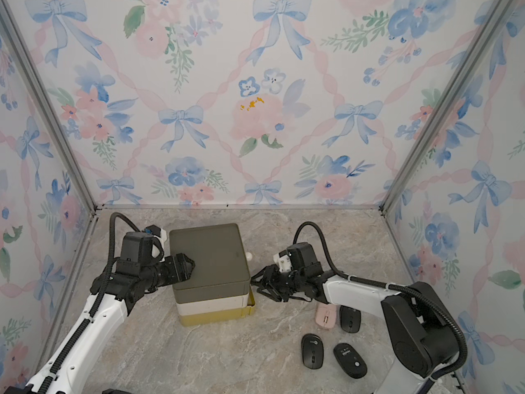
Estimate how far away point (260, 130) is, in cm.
102.4
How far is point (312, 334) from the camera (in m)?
0.906
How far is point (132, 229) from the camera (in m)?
0.713
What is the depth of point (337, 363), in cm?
85.6
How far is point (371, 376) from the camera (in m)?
0.838
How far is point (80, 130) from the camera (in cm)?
101.2
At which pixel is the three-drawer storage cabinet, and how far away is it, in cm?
(218, 287), 77.3 cm
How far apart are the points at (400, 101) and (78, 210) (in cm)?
117.2
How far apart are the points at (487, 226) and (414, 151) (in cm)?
36.9
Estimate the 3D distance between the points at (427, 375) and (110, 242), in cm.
58.8
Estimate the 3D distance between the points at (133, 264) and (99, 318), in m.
0.136
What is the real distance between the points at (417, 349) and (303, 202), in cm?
85.2
